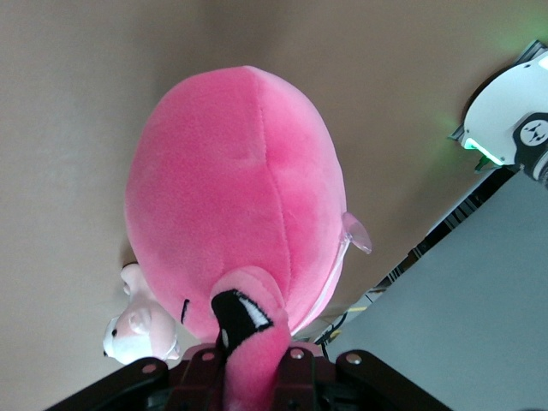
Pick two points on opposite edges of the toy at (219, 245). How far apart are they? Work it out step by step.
Physical span ≈ 12.5 cm
Edges: (145, 276), (344, 194)
Span in pixels = √((344 − 145)² + (276 − 194)²) = 215 px
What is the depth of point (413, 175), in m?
0.667
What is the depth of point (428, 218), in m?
0.820
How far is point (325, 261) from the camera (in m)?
0.175
